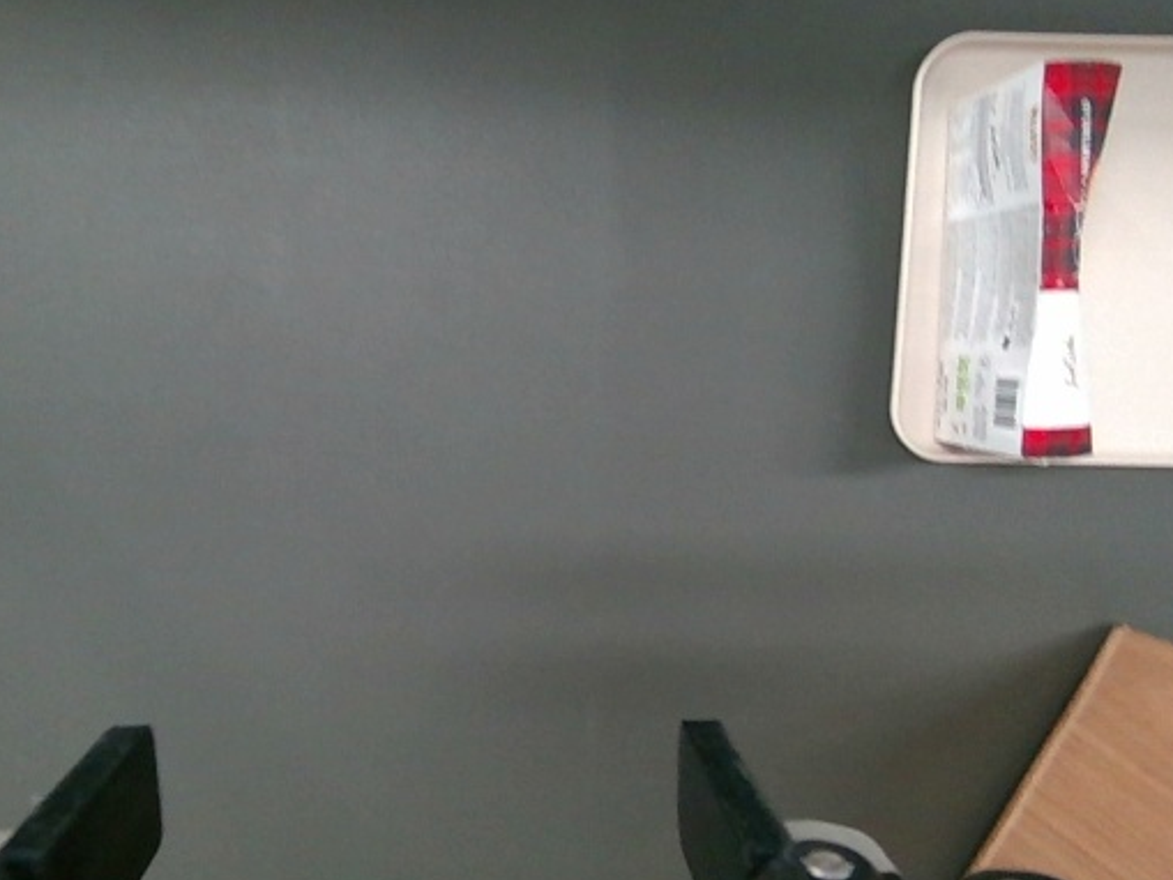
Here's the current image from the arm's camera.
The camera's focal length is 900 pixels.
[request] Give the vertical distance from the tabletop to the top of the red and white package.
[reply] 105 millimeters
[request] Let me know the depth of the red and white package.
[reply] 481 millimeters
